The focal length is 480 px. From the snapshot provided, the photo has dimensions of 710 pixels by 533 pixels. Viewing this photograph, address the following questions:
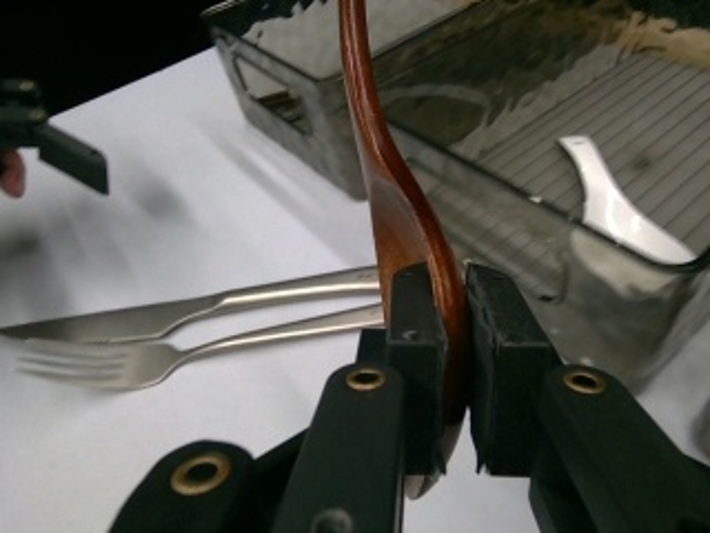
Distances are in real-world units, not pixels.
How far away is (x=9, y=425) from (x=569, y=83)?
0.367 m

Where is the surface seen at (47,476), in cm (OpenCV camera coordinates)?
(-12.7, 8.7, 21.2)

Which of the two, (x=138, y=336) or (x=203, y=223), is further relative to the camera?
(x=203, y=223)

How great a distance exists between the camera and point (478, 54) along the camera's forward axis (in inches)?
10.45

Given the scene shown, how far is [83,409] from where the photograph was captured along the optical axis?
0.231 metres

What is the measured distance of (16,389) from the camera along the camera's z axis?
9.82 inches

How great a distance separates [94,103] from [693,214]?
1.603ft

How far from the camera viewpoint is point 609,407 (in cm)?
5.9

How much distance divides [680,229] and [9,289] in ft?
1.212

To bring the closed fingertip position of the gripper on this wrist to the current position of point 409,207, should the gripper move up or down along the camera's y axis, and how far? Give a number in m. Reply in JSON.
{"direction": "up", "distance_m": 0.018}

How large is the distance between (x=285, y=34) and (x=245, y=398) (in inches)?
10.73

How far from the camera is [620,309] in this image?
0.144m

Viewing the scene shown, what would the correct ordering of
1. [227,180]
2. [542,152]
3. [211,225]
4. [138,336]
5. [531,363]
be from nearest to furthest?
1. [531,363]
2. [138,336]
3. [542,152]
4. [211,225]
5. [227,180]

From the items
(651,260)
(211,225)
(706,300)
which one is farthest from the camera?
(211,225)

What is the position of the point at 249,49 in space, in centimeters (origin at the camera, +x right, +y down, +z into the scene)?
(-5.9, -12.2, 27.8)

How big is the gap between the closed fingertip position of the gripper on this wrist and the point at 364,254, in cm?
14.4

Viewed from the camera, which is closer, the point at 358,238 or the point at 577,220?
the point at 577,220

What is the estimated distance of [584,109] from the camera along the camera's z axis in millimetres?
297

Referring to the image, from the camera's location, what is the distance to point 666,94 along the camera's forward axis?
0.290 meters

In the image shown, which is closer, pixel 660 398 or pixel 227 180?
pixel 660 398

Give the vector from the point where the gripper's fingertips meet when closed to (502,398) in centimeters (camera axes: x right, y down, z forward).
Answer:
(0.3, 1.3, -4.1)

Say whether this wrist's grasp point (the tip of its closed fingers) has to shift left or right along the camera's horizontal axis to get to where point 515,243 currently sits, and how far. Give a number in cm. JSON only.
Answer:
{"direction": "right", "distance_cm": 3.8}

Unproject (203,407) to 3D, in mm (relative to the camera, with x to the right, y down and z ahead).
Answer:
(-65, 61, 216)

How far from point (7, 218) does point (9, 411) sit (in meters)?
0.176

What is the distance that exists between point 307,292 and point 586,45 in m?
0.250

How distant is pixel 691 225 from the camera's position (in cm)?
21.5

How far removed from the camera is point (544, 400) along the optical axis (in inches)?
2.55
